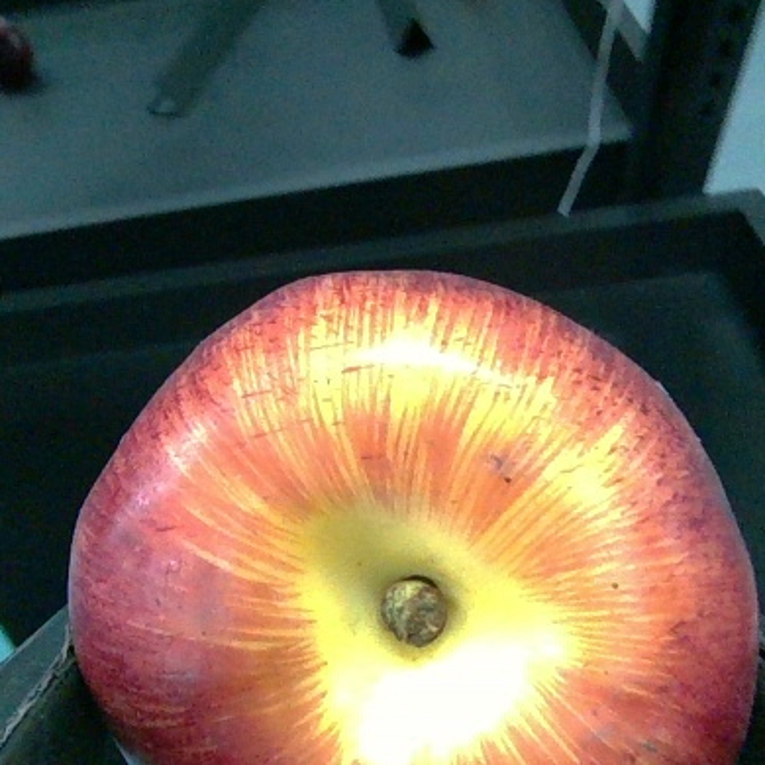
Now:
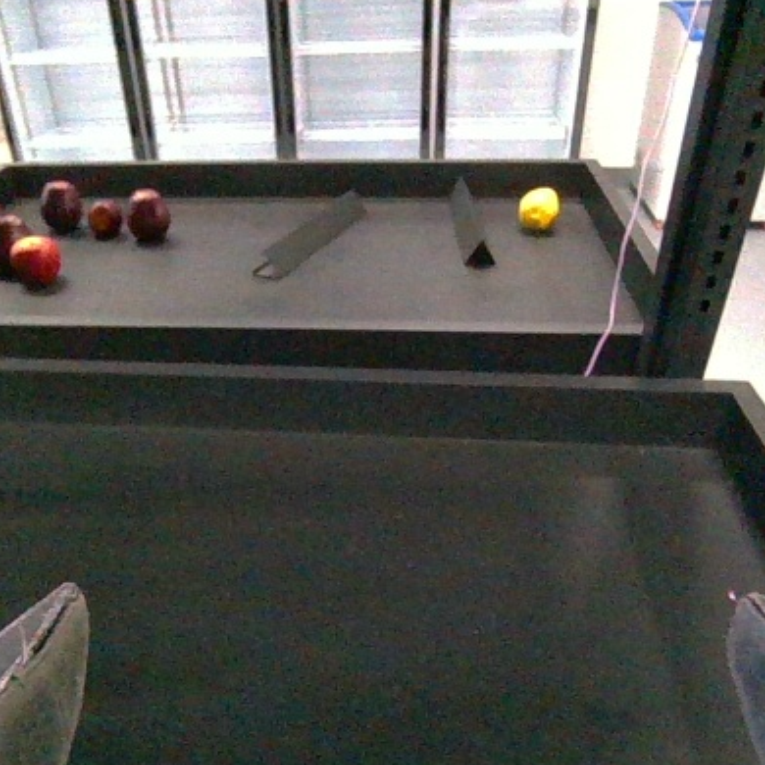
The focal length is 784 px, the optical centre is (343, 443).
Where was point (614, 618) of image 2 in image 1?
hidden
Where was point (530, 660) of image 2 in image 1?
hidden
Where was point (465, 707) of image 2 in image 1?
hidden
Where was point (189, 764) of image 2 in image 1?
out of view
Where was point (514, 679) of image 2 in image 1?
hidden
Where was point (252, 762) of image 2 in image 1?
out of view
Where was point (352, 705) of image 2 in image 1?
hidden
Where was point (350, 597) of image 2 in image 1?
hidden
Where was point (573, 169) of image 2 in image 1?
out of view
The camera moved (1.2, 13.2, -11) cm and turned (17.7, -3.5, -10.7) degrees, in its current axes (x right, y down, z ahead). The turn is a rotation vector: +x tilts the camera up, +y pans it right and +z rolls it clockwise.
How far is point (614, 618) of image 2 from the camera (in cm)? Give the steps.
Match in image 1: hidden, so can't triangulate
Depth ~ 64.2 cm
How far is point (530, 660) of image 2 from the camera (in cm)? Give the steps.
Match in image 1: hidden, so can't triangulate
Depth ~ 60.7 cm
